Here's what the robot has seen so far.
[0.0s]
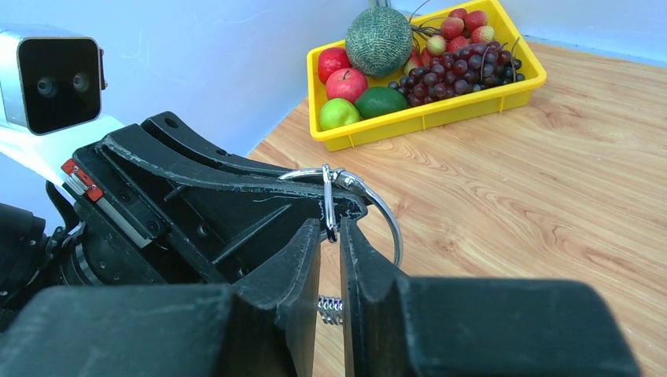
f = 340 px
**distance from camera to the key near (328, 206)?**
6.2 inches

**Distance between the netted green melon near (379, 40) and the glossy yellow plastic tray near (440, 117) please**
6.5 inches

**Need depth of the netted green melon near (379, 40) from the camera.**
22.2 inches

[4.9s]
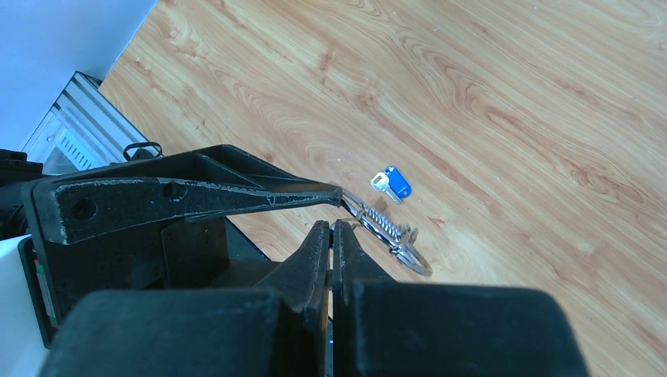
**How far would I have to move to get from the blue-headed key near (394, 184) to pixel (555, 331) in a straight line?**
17.5 inches

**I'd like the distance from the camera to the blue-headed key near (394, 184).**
18.5 inches

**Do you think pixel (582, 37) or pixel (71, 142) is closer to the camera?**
pixel (582, 37)

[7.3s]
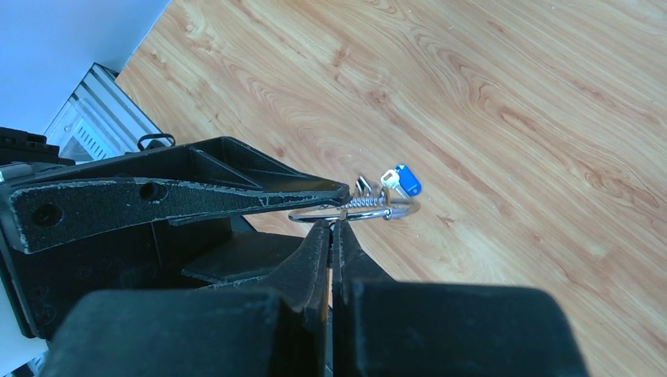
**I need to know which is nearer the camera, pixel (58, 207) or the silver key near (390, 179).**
pixel (58, 207)

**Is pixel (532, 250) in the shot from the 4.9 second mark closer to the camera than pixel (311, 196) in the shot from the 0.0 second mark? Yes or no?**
no

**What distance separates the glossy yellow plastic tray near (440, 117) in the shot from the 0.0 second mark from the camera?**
21.9 inches

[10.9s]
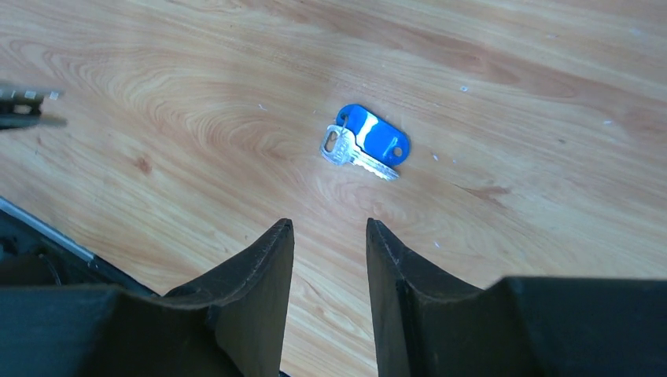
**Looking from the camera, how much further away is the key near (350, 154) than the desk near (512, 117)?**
1.3 inches

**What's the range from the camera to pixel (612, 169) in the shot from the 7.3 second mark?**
16.0 inches

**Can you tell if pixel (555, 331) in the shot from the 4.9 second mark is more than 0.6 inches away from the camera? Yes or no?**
yes

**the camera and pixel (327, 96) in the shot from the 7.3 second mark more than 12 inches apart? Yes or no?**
yes

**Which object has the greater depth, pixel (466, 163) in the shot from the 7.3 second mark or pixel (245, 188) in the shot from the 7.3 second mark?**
pixel (466, 163) in the shot from the 7.3 second mark

